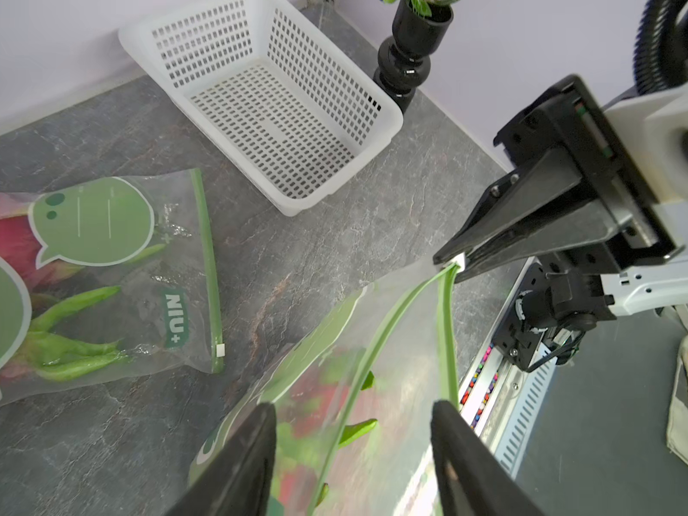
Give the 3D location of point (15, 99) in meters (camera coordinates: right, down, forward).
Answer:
(-0.478, -0.216, 0.427)

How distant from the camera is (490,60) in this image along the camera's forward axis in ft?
1.88

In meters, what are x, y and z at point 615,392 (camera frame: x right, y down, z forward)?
(0.488, 0.226, 0.515)

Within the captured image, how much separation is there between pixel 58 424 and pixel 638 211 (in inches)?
20.77

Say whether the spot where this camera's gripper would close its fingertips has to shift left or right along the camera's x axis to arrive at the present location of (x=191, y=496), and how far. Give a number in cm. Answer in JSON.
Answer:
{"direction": "left", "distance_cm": 3.1}

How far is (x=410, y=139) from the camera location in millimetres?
601

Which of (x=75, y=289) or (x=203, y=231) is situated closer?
(x=75, y=289)

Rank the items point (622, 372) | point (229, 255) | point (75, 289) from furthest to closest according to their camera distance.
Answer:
point (622, 372) > point (229, 255) > point (75, 289)

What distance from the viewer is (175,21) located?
16.97 inches

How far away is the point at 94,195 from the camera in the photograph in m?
0.34

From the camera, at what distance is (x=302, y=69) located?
52.8 centimetres

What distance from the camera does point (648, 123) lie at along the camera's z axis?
0.12 m

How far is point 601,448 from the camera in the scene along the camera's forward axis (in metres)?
0.47

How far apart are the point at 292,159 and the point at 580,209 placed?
0.44 metres

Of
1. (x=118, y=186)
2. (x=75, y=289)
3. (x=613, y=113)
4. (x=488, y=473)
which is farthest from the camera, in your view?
(x=118, y=186)

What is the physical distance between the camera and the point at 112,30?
1.504 ft

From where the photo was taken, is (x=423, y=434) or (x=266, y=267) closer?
(x=423, y=434)

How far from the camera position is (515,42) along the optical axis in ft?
1.75

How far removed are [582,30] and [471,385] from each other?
577 millimetres

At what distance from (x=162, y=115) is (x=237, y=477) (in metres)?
0.56

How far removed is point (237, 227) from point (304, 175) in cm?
14.1

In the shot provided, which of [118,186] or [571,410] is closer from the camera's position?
[118,186]

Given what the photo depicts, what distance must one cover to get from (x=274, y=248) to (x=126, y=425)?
10.42 inches

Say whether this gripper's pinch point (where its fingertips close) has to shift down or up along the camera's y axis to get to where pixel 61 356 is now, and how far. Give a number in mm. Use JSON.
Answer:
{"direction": "down", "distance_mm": 41}

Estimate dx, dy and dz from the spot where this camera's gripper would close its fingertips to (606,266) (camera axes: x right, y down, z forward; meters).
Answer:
(0.139, -0.045, 0.058)

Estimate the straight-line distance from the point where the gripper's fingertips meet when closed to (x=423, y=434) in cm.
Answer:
12.5

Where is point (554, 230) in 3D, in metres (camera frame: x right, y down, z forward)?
(0.102, -0.012, 0.139)
